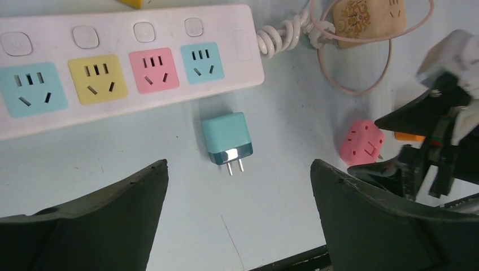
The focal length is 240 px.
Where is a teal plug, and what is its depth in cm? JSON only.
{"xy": [227, 138], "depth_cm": 23.4}
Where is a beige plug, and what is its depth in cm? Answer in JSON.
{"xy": [368, 17], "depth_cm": 26.8}
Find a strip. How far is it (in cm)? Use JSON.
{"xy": [130, 62], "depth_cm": 19.1}
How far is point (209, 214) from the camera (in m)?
0.258
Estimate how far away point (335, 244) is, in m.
0.112
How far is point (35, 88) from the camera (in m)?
0.168
